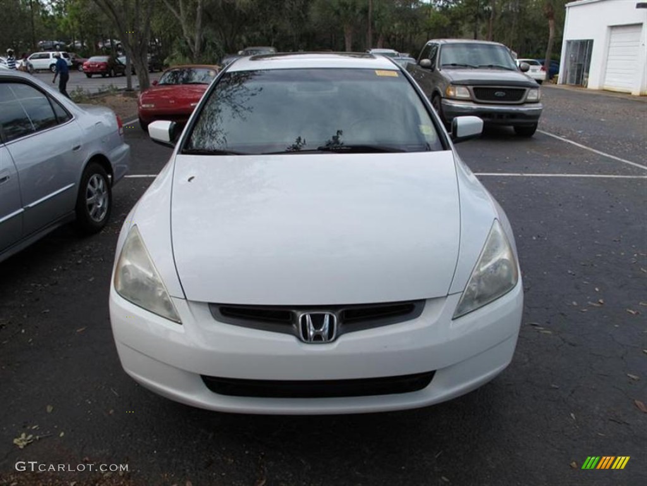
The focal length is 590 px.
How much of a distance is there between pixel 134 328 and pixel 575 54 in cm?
3607

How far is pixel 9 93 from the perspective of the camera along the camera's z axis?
4625 mm

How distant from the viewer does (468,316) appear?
2430 mm

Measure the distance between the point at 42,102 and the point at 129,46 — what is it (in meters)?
15.4

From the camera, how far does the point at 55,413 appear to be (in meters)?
2.92

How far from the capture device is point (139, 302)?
2.51 metres

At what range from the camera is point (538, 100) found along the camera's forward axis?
37.6 ft

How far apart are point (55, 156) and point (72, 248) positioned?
901 millimetres

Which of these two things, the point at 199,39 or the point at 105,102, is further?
the point at 199,39

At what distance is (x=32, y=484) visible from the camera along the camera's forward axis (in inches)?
96.5

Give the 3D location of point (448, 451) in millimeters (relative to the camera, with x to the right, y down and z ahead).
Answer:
(567, 941, 2646)

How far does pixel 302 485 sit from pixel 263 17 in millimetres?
40868

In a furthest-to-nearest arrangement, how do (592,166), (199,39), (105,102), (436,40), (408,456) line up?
(199,39) → (105,102) → (436,40) → (592,166) → (408,456)

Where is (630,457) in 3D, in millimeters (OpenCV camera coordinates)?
(1370, 953, 2609)

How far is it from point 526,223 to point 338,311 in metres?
4.25

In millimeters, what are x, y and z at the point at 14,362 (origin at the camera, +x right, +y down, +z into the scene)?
(-1791, 693, 3391)

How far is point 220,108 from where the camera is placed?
3904mm

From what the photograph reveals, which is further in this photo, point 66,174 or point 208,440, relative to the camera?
point 66,174

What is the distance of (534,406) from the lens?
9.75 feet

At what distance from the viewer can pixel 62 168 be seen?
4852 mm

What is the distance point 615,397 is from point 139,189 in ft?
19.5

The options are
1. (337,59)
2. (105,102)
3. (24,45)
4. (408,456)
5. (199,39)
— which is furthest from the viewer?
(24,45)

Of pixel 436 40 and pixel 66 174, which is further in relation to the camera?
pixel 436 40
